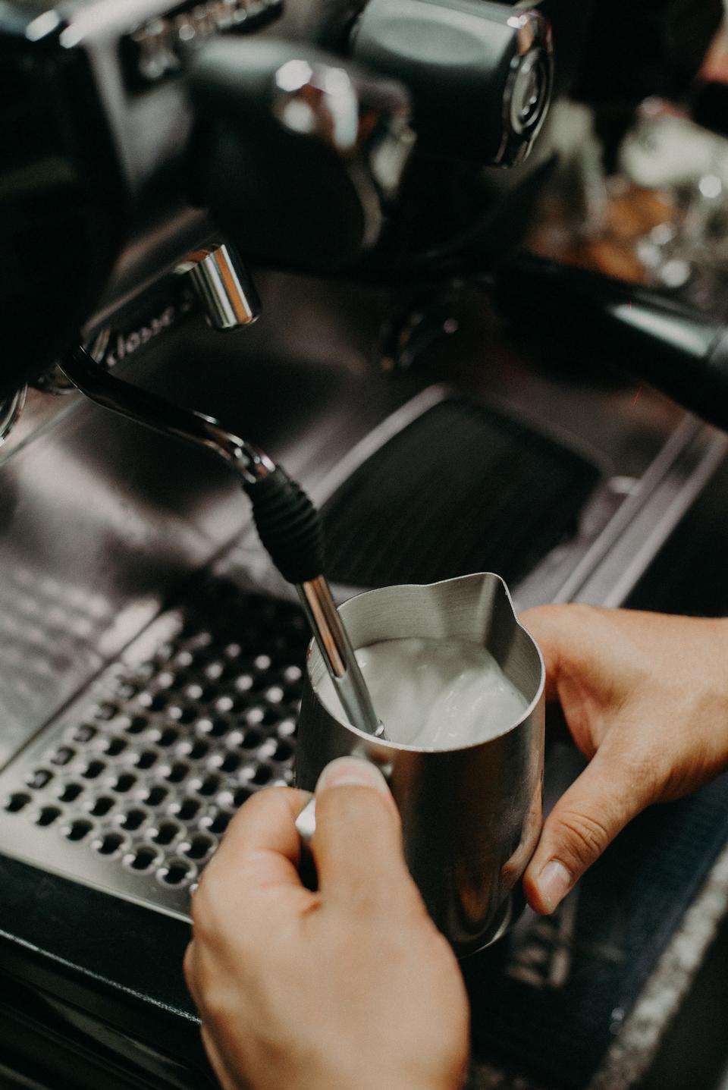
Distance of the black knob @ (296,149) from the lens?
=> Roughly 19.6 inches.
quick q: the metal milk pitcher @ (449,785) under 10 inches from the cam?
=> No.
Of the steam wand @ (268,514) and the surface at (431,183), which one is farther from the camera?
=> The surface at (431,183).
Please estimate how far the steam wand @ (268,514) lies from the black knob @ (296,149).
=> Roughly 4.9 inches.
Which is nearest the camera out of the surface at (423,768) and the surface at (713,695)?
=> The surface at (423,768).
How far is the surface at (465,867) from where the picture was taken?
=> Roughly 22.5 inches.
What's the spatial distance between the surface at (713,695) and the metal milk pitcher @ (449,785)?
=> Roughly 8.0 inches.
